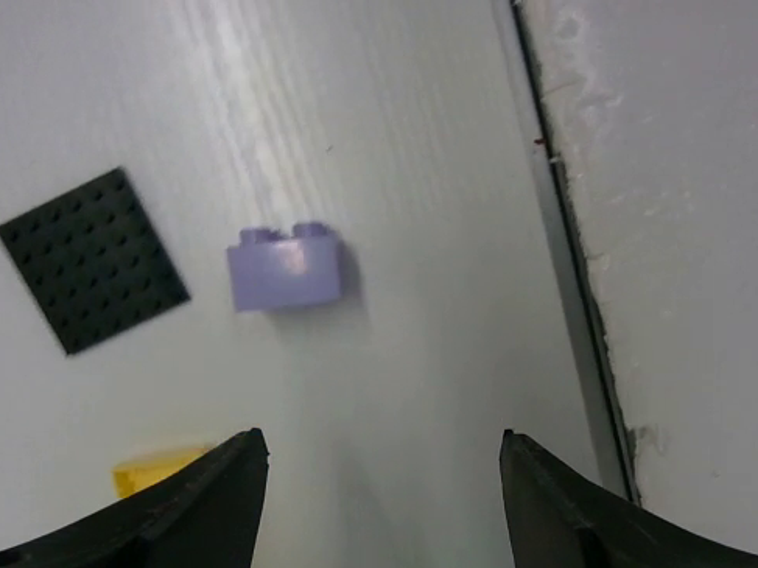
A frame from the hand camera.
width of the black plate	5 centimeters
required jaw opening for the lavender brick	2 centimeters
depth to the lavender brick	18 centimeters
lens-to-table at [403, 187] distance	20 centimeters
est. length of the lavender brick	3 centimeters
